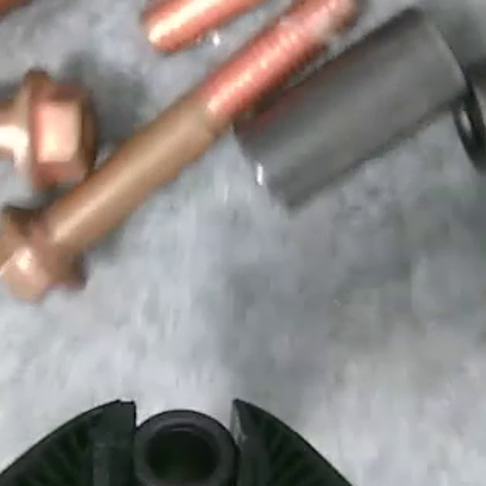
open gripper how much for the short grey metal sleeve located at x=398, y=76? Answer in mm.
16 millimetres.
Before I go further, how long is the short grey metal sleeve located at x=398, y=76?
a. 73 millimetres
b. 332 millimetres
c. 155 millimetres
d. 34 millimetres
d. 34 millimetres
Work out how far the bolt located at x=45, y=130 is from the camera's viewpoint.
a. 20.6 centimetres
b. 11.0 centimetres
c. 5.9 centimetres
b. 11.0 centimetres
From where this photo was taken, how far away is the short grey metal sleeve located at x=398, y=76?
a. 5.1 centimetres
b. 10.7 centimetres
b. 10.7 centimetres
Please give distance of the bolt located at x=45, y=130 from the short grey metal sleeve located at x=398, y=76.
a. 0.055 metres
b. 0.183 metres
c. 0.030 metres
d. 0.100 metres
a. 0.055 metres
